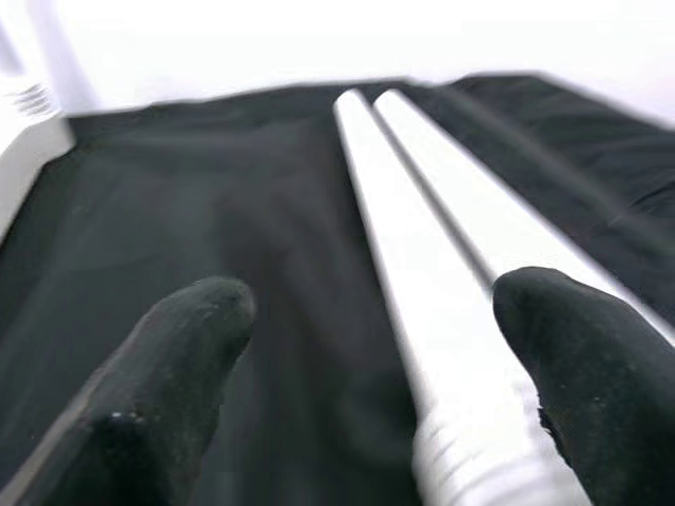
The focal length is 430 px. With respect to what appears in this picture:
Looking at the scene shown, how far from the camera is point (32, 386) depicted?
0.227m

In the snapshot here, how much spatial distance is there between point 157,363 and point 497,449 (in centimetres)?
11.5

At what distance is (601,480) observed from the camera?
6.6 centimetres

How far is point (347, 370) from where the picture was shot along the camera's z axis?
0.705ft

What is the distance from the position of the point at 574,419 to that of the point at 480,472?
0.240ft

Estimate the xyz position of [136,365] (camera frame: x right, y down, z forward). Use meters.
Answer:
(-0.031, 0.018, 0.064)

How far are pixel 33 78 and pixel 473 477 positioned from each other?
21.36 inches

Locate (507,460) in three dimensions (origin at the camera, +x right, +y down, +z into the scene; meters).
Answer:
(0.053, 0.066, 0.131)

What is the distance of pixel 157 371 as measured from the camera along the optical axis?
0.212 ft

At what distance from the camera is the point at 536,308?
8.5 cm

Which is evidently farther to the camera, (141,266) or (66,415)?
(141,266)

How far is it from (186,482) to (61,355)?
0.723ft

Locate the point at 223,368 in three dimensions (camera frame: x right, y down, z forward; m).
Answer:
(-0.021, 0.022, 0.077)

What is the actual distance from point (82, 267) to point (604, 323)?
0.324 metres

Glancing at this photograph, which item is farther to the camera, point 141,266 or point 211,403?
point 141,266

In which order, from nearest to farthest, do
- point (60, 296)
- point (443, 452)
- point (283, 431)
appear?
1. point (443, 452)
2. point (283, 431)
3. point (60, 296)

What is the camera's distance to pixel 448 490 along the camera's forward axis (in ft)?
0.436

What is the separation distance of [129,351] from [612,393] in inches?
2.95

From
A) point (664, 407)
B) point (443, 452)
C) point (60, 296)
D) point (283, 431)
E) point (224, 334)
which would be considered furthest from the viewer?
point (60, 296)

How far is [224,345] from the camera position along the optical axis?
0.256 feet

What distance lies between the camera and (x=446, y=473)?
0.131 metres

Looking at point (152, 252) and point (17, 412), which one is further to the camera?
point (152, 252)

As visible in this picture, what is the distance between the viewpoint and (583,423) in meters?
0.068
